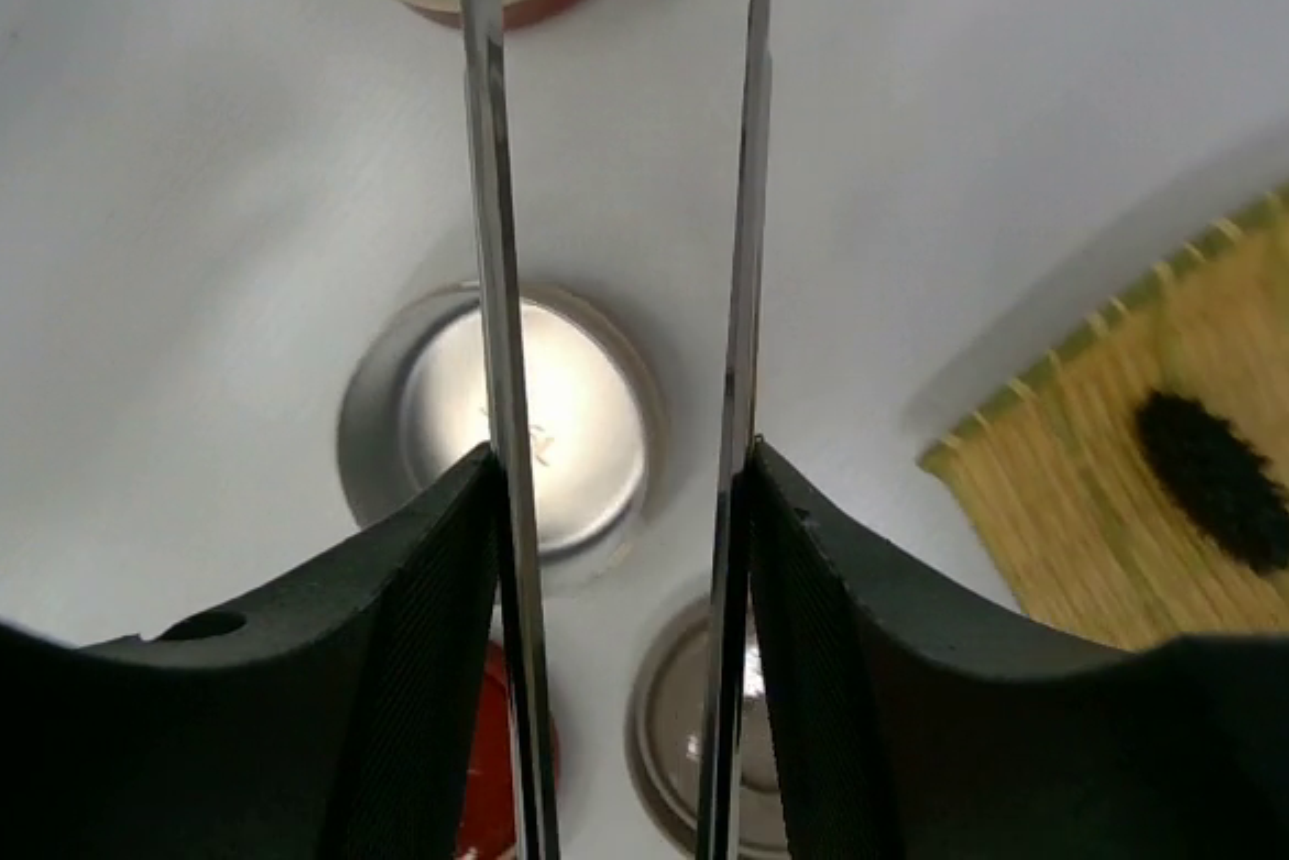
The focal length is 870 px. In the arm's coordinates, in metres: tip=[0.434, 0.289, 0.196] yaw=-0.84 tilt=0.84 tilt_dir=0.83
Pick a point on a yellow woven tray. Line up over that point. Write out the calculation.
Yellow woven tray: at (1237, 322)
Where the gripper would land: (677, 374)
Error right in the picture: about 0.197 m
Error up in the picture: about 0.022 m
Picture right, in the arm's axes = (cos(yaw), sin(yaw)) = (cos(-0.84), sin(-0.84)) = (0.667, -0.745)
Picture up, in the arm's axes = (-sin(yaw), cos(yaw)) = (0.745, 0.667)
Move = error right * picture right + error up * picture up = 0.197 * (0.667, -0.745) + 0.022 * (0.745, 0.667) = (0.148, -0.132) m
New position = tip + move = (0.434, 0.289) + (0.148, -0.132) = (0.582, 0.157) m
Distance to move = sqrt(0.148^2 + (-0.132)^2) = 0.198 m
Lined up before moving (within 0.02 m)? 0.198 >= 0.02, so no
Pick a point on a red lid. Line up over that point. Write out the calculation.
Red lid: at (489, 810)
Where the gripper would land: (677, 374)
Error right in the picture: about -0.074 m
Error up in the picture: about -0.179 m
Picture right, in the arm's axes = (cos(yaw), sin(yaw)) = (cos(-0.84), sin(-0.84)) = (0.667, -0.745)
Picture up, in the arm's axes = (-sin(yaw), cos(yaw)) = (0.745, 0.667)
Move = error right * picture right + error up * picture up = -0.074 * (0.667, -0.745) + (-0.179) * (0.745, 0.667) = (-0.183, -0.064) m
New position = tip + move = (0.434, 0.289) + (-0.183, -0.064) = (0.251, 0.225) m
Distance to move = sqrt((-0.183)^2 + (-0.064)^2) = 0.194 m
Lined up before moving (within 0.02 m)? 0.194 >= 0.02, so no
